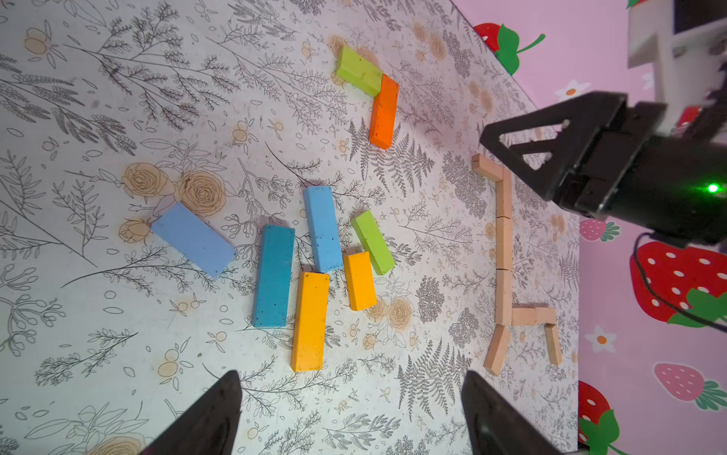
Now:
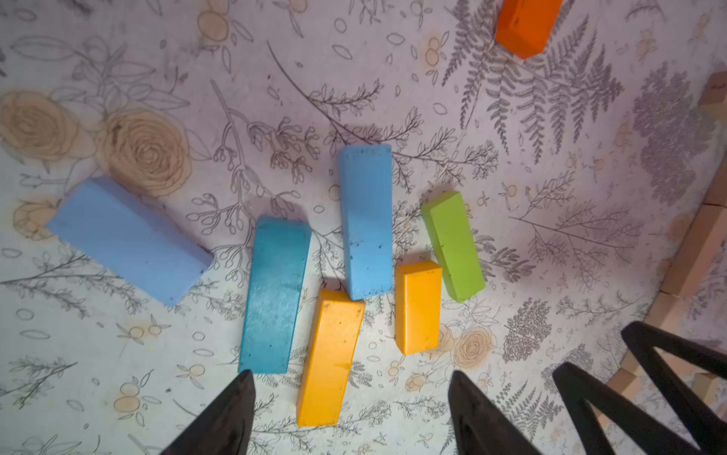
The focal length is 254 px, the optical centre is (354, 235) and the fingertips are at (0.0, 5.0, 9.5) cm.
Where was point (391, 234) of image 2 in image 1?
[338, 236]
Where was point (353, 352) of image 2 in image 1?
[325, 316]
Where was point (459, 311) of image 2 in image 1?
[385, 285]
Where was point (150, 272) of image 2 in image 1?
[205, 254]
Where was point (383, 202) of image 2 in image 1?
[331, 215]
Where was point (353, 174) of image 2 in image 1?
[313, 200]
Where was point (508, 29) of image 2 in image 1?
[374, 137]
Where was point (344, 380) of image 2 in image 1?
[322, 336]
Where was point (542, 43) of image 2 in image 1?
[390, 143]
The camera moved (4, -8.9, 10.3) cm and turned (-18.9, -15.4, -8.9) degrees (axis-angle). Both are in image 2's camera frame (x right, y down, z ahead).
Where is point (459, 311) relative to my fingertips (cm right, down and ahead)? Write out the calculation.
In image 1: (385, 285)
Lens distortion: small
Without the rotation = (385, 285) rotated by (18.9, 15.4, 8.9) degrees = (456, 211)
Disparity in y = 211 - 311 = -100 px
Pixels from centre = 211 - 235 = -24 px
Depth = (focal length * move down - pixels from centre * move ahead) / disparity = (254 * (-8.9) - (-24) * 10.3) / (-100) = (-2260.6 - (-247.2)) / (-100) = -2013.4 / (-100) = 20.1 cm
Right of the camera ~ 8.3 cm
Down from the camera ~ 5.6 cm
From the fingertips = (right, down, depth) - fingertips = (8.3, 5.6, 20.1) - (0.0, 5.0, 9.5) = (8.3, 0.6, 10.6) cm
Between the fingers? no
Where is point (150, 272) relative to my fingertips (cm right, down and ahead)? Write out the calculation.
In image 1: (205, 254)
Lens distortion: small
Without the rotation = (205, 254) rotated by (18.9, 15.4, 8.9) degrees = (287, 154)
Disparity in x = 287 - 150 = 137 px
Pixels from centre = 287 - 354 = -67 px
Depth = (focal length * move right - pixels from centre * move ahead) / disparity = (254 * 4 - (-67) * 10.3) / 137 = (1016 - (-690.1)) / 137 = 1706.1 / 137 = 12.5 cm
Right of the camera = (x - centre x) * depth / focal length = (150 - 354) * 12.5 / 254 = -10.0 cm
Down from the camera = (y - centre y) * depth / focal length = (272 - 235) * 12.5 / 254 = 1.8 cm
From the fingertips = (right, down, depth) - fingertips = (-10.0, 1.8, 12.5) - (0.0, 5.0, 9.5) = (-10.0, -3.2, 3.0) cm
Between the fingers? no
